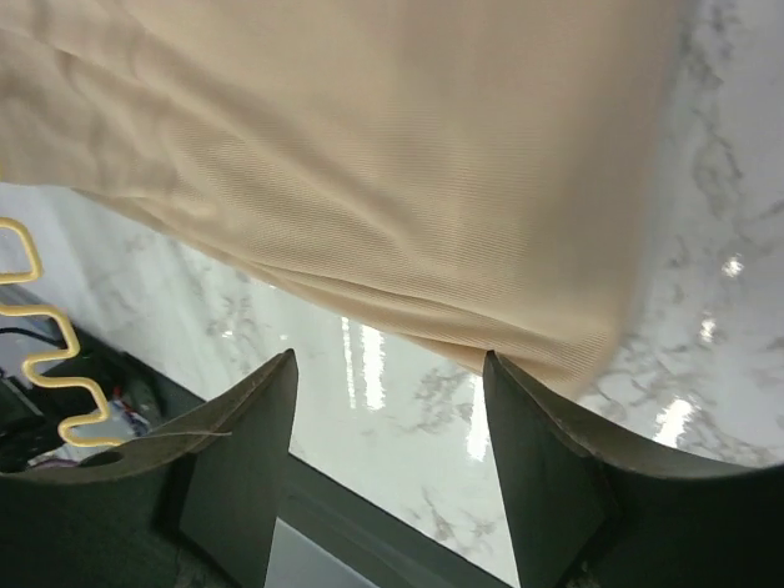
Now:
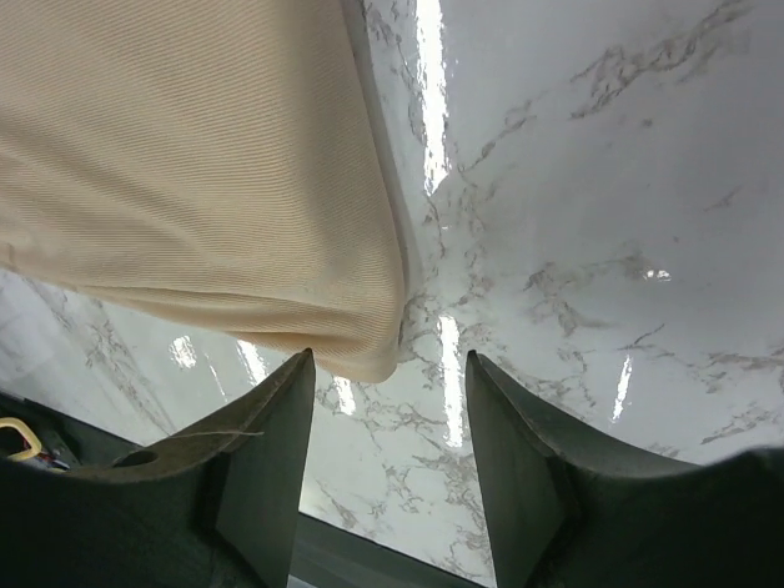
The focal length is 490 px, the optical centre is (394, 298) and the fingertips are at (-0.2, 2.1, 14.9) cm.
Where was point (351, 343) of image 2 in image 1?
[552, 371]
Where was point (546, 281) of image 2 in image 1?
out of view
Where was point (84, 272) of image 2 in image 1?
[260, 251]
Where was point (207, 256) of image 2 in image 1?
[414, 260]
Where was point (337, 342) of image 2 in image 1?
[533, 366]
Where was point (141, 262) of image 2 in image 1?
[333, 253]
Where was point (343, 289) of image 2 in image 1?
[558, 318]
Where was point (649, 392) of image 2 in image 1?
out of view
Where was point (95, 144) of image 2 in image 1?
[328, 134]
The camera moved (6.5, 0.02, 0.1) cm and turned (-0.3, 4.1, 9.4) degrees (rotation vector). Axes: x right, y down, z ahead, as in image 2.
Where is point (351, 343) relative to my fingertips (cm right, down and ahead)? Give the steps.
Same point in image 1: (552, 371)
Lens distortion: small
Without the rotation = (552, 371) rotated by (0.3, -4.1, -9.4) degrees = (523, 344)
Parallax in x = 523 - 351 = 172 px
Pixels from centre = 523 - 394 = 129 px
Depth = (focal length * move right - pixels from centre * move ahead) / parallax = (490 * 6.5 - 129 * 0.1) / 172 = (3185 - 12.9) / 172 = 3172.1 / 172 = 18.4 cm
Right of the camera = (x - centre x) * depth / focal length = (351 - 394) * 18.4 / 490 = -1.6 cm
Down from the camera = (y - centre y) * depth / focal length = (343 - 298) * 18.4 / 490 = 1.7 cm
From the fingertips = (right, down, depth) - fingertips = (-1.6, 1.7, 18.4) - (-0.2, 2.1, 14.9) = (-1.4, -0.4, 3.5) cm
Would the fingertips close on that exact spot? no
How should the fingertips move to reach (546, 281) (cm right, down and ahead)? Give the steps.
Same point in image 1: out of view, so can't triangulate
Depth ~ 15.7 cm
Right of the camera = (x - centre x) * depth / focal length = (546 - 394) * 15.7 / 490 = 4.9 cm
Down from the camera = (y - centre y) * depth / focal length = (281 - 298) * 15.7 / 490 = -0.5 cm
From the fingertips = (right, down, depth) - fingertips = (4.9, -0.5, 15.7) - (-0.2, 2.1, 14.9) = (5.1, -2.6, 0.8) cm
Would the fingertips close on that exact spot? no
